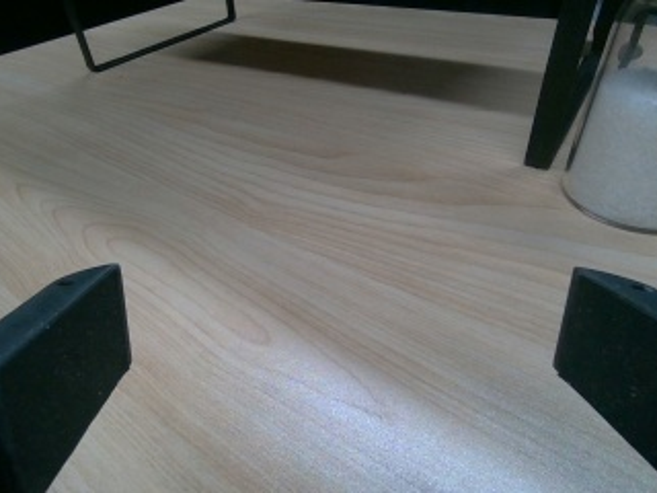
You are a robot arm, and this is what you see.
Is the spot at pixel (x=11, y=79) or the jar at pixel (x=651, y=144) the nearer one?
The jar at pixel (x=651, y=144)
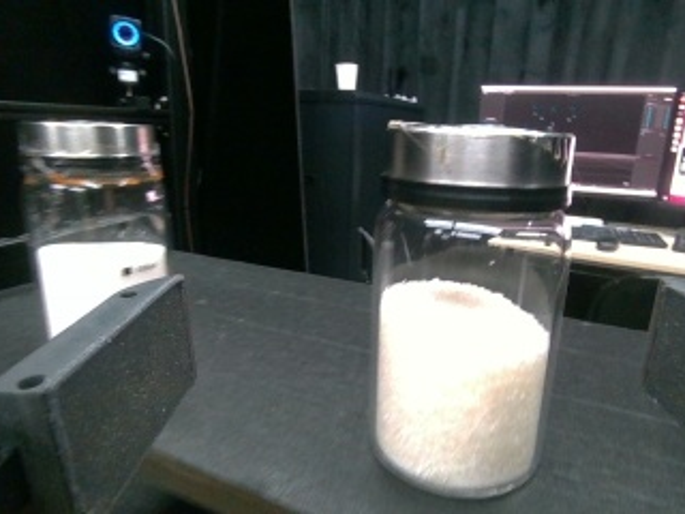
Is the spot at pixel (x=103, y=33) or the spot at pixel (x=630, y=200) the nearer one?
The spot at pixel (x=103, y=33)
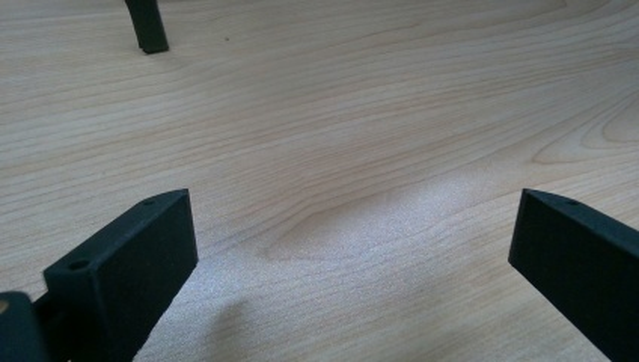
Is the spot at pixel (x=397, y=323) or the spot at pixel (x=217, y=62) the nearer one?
The spot at pixel (x=397, y=323)
